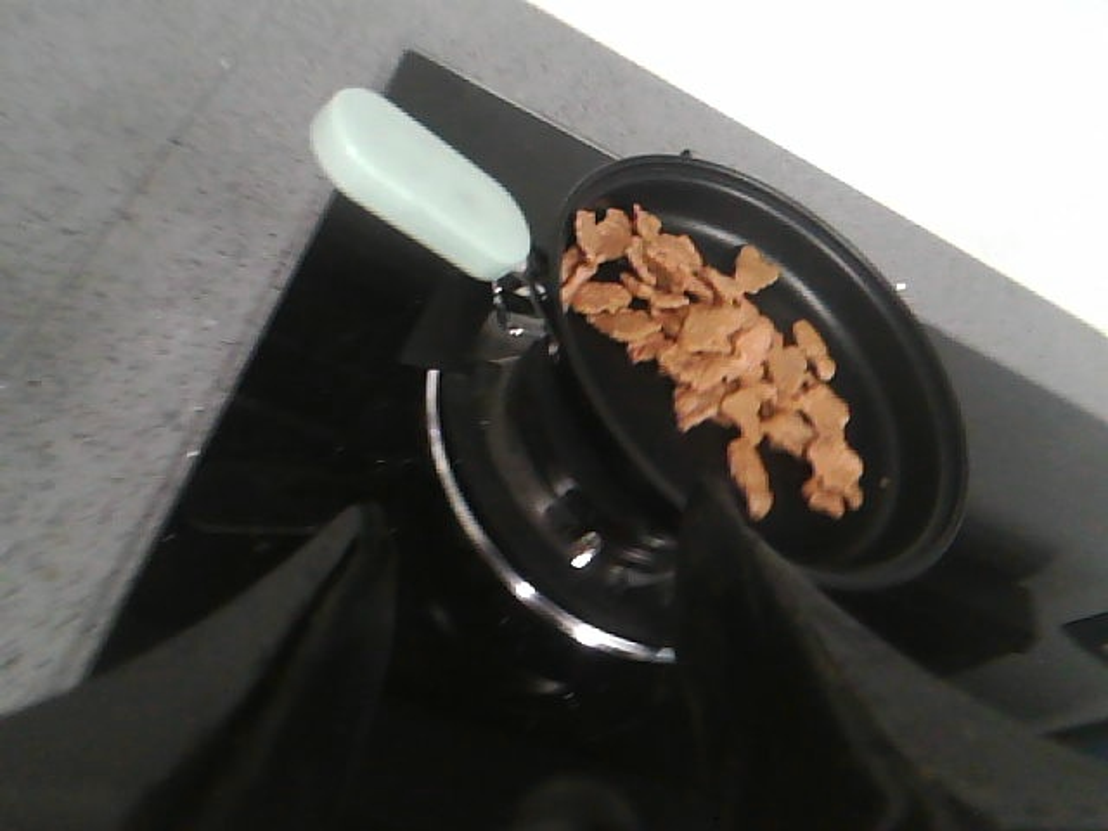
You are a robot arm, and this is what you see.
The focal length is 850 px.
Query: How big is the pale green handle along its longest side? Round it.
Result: ~6 centimeters
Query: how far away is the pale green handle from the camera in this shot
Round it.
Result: ~20 centimeters
